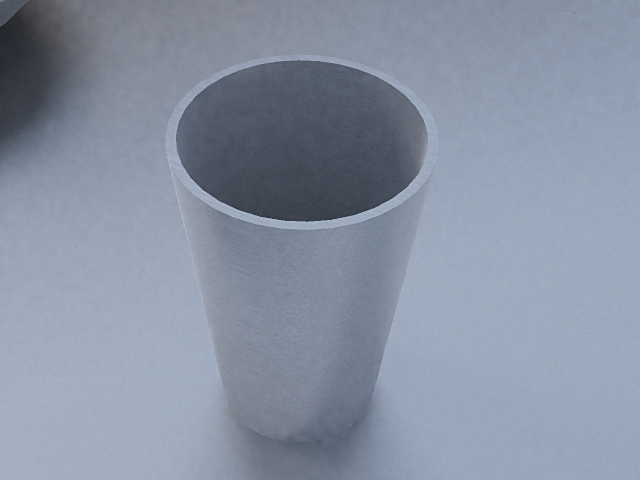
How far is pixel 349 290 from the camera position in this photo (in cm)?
30.4

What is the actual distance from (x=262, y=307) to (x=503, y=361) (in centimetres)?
12.2

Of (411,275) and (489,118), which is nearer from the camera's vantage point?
(411,275)

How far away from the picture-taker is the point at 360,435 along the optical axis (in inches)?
14.53

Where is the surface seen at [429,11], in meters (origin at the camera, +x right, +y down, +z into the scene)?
(0.057, -0.119, 0.557)

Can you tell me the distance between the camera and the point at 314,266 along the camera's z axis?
291mm

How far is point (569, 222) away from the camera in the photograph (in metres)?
0.45

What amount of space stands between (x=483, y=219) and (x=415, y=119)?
0.14 m

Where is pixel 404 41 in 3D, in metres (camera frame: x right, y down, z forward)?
(0.042, -0.099, 0.537)

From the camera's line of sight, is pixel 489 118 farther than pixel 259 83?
Yes

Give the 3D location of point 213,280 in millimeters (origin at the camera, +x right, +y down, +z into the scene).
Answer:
(-31, 12, 313)

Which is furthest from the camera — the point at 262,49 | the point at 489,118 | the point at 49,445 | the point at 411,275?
the point at 262,49

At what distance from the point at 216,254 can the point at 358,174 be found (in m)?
0.07

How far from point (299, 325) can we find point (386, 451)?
0.08 meters

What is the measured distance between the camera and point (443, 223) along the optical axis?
44.5 centimetres

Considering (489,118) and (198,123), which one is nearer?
(198,123)

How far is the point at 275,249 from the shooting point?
0.938 feet

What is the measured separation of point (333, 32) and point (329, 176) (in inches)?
7.96

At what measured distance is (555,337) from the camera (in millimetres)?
402

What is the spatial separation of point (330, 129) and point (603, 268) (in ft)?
0.48

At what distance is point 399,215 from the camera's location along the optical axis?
0.953ft

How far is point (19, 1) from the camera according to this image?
489 millimetres

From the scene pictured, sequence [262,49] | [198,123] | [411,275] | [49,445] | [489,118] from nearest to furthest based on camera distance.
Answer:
[198,123]
[49,445]
[411,275]
[489,118]
[262,49]
